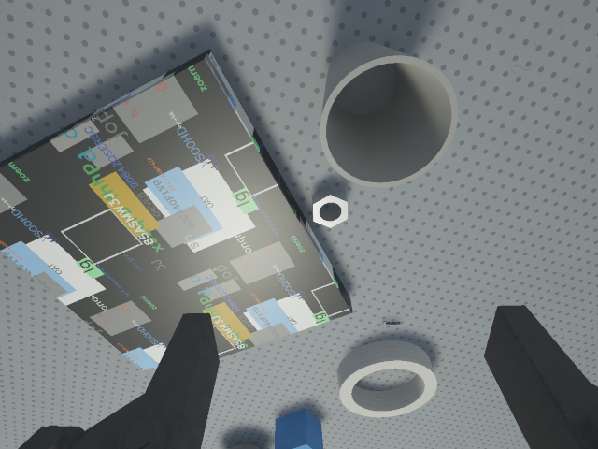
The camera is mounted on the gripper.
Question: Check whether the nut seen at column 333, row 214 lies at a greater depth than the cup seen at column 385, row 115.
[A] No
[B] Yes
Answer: [B]

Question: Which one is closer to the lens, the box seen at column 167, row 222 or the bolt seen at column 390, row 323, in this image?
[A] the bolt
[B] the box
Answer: [B]

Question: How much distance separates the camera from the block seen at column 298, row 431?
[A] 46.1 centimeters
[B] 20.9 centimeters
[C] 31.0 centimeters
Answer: [A]

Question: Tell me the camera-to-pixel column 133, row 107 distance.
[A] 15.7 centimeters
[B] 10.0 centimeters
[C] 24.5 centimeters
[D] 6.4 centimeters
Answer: [C]

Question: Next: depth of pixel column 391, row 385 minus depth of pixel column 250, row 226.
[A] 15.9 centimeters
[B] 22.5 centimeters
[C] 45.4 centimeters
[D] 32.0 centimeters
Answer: [A]

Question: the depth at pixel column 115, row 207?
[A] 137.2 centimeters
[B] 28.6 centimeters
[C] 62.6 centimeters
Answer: [B]

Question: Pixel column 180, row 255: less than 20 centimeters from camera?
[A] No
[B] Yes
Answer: [A]

